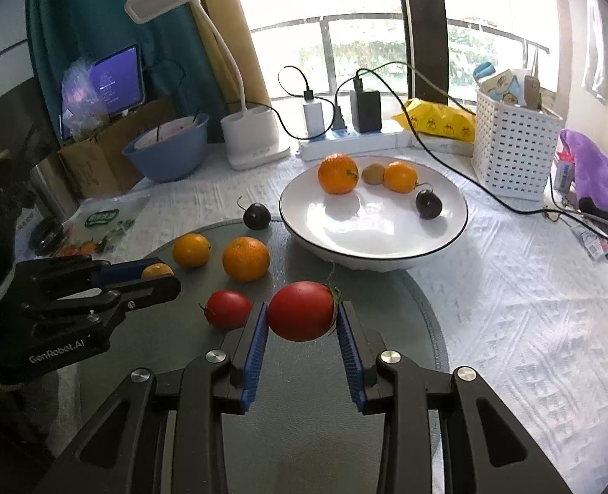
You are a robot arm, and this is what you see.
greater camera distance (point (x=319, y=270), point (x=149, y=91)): point (x=149, y=91)
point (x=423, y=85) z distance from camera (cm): 35.5
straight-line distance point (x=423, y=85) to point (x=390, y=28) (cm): 146.8
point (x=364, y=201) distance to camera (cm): 26.2
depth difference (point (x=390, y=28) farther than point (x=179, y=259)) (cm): 95.9
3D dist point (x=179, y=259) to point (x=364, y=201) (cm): 19.2
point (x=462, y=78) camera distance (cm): 129.5
